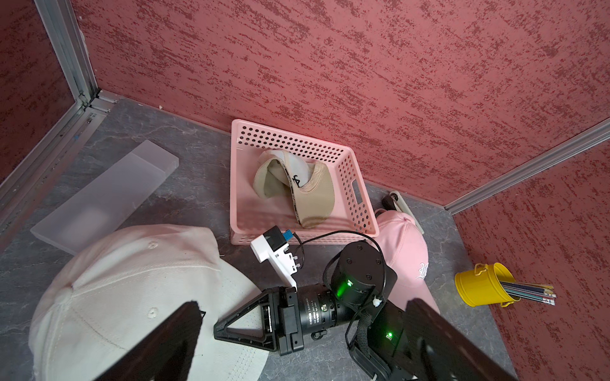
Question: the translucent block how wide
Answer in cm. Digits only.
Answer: 7.7

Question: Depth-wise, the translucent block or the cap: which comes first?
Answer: cap

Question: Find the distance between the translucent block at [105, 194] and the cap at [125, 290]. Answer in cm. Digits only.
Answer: 20.3

